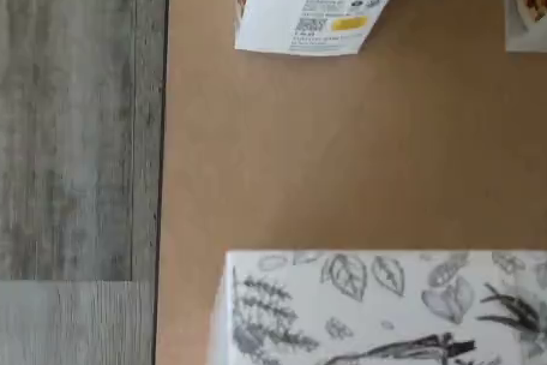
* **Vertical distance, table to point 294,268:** 0.183 m
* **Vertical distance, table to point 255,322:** 0.182 m
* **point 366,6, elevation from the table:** 0.049 m
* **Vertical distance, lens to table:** 0.322 m
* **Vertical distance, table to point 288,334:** 0.183 m
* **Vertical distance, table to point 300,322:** 0.183 m
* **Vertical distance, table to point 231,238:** 0.000 m
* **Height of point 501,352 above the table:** 0.185 m
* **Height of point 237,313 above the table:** 0.181 m
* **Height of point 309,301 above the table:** 0.183 m
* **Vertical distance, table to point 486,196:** 0.000 m
